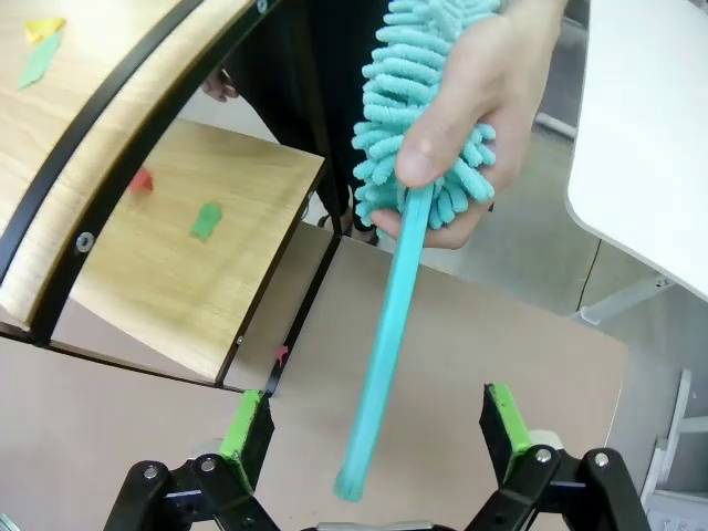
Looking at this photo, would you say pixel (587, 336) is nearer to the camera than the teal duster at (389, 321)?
no
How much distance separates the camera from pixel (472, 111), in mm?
~150 mm
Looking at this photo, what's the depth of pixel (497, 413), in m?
~0.115 m
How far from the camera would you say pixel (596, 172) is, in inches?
~17.0 in
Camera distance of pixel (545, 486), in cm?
~7.8 cm
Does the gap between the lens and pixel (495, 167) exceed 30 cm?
no
